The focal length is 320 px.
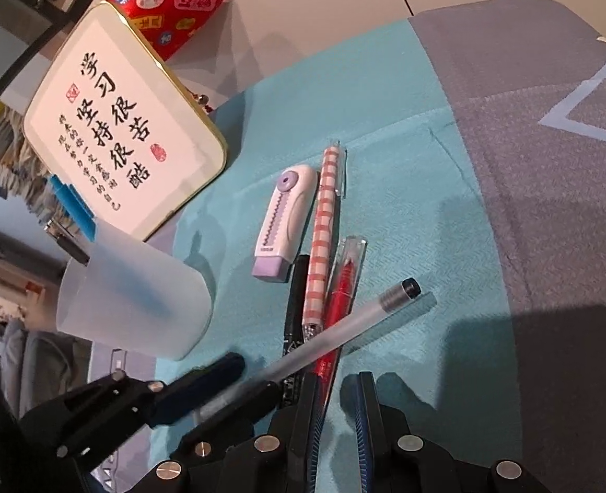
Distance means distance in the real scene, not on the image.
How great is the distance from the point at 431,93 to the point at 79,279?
27.1cm

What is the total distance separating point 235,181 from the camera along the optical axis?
26.8cm

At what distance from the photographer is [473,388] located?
0.10m

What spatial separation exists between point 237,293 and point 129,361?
0.500ft

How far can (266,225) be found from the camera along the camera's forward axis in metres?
0.20

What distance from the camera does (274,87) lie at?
32.4cm

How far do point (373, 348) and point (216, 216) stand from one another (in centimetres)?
17.7

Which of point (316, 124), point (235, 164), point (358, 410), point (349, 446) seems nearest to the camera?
point (358, 410)

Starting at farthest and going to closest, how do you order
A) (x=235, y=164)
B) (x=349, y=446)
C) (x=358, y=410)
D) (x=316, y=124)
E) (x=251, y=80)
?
(x=251, y=80), (x=235, y=164), (x=316, y=124), (x=349, y=446), (x=358, y=410)

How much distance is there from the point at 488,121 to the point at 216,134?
216mm

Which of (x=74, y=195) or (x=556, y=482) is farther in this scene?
(x=74, y=195)

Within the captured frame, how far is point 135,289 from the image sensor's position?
0.557ft

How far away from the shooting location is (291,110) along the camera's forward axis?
0.28 m

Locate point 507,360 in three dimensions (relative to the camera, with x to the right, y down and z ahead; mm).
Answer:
(79, 42, 101)

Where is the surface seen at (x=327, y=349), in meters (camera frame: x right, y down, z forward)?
(0.010, 0.045, 0.136)

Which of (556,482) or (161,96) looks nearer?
(556,482)

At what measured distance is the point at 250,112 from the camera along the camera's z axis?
12.69 inches

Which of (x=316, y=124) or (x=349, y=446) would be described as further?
(x=316, y=124)

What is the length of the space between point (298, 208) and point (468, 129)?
0.11 m

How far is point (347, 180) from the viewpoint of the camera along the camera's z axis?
194 mm

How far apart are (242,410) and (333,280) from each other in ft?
0.25

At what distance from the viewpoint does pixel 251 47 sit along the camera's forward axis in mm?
484

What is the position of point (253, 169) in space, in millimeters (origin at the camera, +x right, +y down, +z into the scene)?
(-41, -65, 261)
